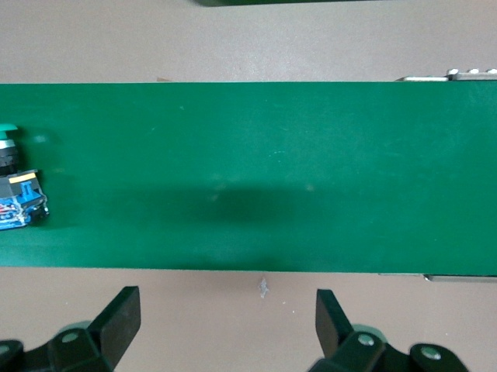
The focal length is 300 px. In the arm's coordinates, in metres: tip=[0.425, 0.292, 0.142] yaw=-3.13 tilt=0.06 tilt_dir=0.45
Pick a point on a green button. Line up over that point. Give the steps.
Green button: at (7, 128)
Going straight down, the gripper lands at: (241, 247)
Offset right in the image ≈ -0.179 m
Offset up in the image ≈ 0.096 m
Image right, in the arm's axes = (cos(yaw), sin(yaw)) = (cos(-3.13), sin(-3.13)) = (-1.000, -0.012)
Image up, in the arm's axes = (-sin(yaw), cos(yaw)) = (0.012, -1.000)
Move = offset right × image right + offset up × image up = -0.179 × (-1.000, -0.012) + 0.096 × (0.012, -1.000) = (0.180, -0.094) m
Target = tip + move = (0.425, 0.292) + (0.180, -0.094) = (0.605, 0.198) m
Length of the move = √(0.180² + (-0.094)²) = 0.203 m
Lined up before the move (within 0.02 m)? 0.203 ≥ 0.02, so no
